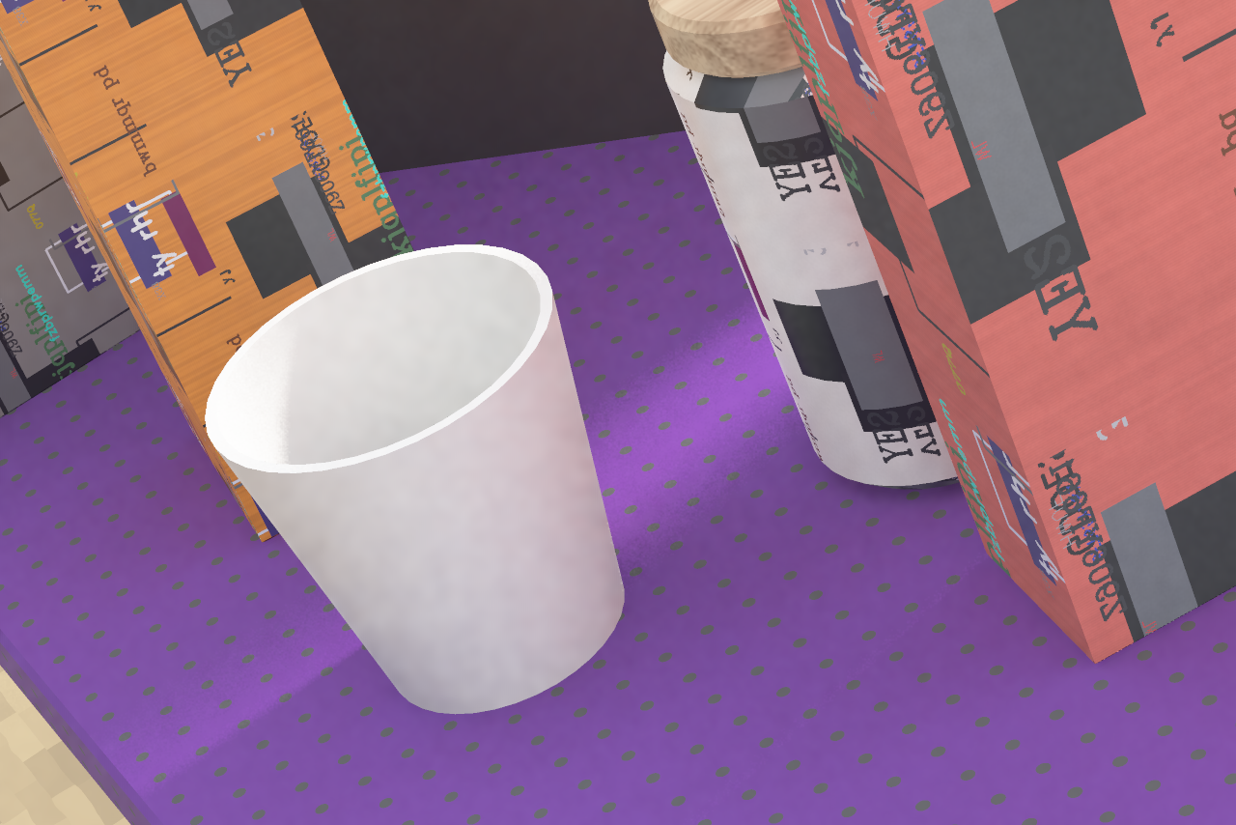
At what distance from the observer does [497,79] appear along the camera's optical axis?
1.105 m

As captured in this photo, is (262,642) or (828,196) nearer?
(828,196)

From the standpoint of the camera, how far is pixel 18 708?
2.155 metres

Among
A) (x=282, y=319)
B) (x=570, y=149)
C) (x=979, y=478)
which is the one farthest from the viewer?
(x=570, y=149)

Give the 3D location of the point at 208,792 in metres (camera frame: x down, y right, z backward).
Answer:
(0.091, -0.099, -0.911)

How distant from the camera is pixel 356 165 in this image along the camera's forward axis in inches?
37.71

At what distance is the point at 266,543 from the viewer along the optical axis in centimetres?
99.3

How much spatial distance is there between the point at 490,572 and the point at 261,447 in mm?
68

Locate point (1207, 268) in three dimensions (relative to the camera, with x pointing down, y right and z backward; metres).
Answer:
(-0.030, 0.124, -0.798)

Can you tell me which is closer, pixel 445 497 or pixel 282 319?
pixel 445 497

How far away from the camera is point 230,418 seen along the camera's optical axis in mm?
889

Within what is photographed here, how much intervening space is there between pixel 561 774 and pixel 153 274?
0.177m

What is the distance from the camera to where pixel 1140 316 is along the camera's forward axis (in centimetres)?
79.7

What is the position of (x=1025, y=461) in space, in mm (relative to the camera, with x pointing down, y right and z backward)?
(10, 86, -802)

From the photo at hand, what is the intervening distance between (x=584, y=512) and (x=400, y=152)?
273mm

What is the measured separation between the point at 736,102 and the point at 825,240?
0.129 ft

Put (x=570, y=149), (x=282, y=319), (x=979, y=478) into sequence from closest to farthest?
(x=979, y=478), (x=282, y=319), (x=570, y=149)

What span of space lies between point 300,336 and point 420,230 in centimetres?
19.5

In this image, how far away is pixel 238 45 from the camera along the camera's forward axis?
3.061ft

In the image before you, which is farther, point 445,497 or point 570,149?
point 570,149

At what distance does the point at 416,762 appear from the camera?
0.891 m

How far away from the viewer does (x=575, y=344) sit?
102.0 cm

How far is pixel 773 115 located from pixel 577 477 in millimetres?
100
